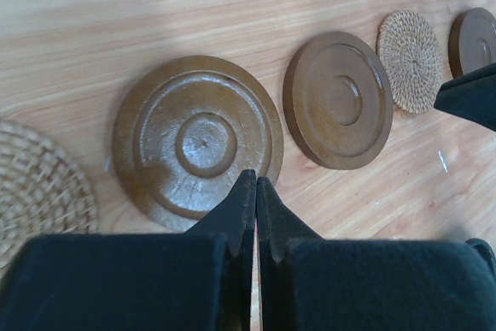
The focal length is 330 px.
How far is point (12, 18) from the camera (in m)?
0.165
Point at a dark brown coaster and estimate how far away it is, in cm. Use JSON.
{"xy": [476, 37], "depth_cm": 37.4}
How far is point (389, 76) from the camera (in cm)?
29.7
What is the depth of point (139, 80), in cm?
19.4
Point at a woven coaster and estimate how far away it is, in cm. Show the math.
Position in the image: (408, 45)
Opposite edges: (396, 12), (428, 109)
Apparent size = √((428 - 396)² + (109 - 12)²) = 102 px
Actual size ≈ 9.8 cm
Distance from the camera = focal length · actual size / apparent size = 330 · 9.8 / 102 = 31.7 cm
